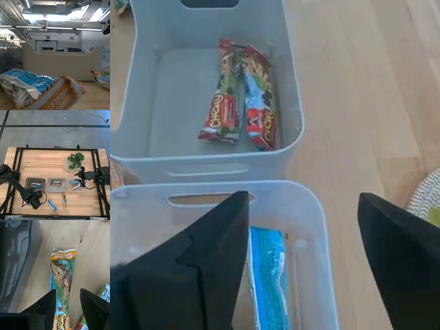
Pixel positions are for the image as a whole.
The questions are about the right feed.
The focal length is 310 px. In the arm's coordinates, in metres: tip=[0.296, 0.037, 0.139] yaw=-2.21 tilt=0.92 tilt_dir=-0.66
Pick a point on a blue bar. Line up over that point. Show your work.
Blue bar: pixel (268, 274)
Spot straight below the gripper: (287, 282)
Gap right in the picture ~ -0.013 m
Gap up in the picture ~ 0.005 m
Picture right, in the arm's axes = (cos(yaw), sin(yaw)) = (cos(-2.21), sin(-2.21)) = (-0.597, -0.803)
Picture up, in the arm's axes = (-sin(yaw), cos(yaw)) = (0.803, -0.597)
Move = gap right * picture right + gap up * picture up = -0.013 * (-0.597, -0.803) + 0.005 * (0.803, -0.597) = (0.012, 0.007) m
Target = tip + move = (0.296, 0.037) + (0.012, 0.007) = (0.308, 0.044) m
Distance to move = sqrt(0.012**2 + 0.007**2) = 0.014 m
Lined up to begin with (within 0.02 m)? 0.014 < 0.02, so yes
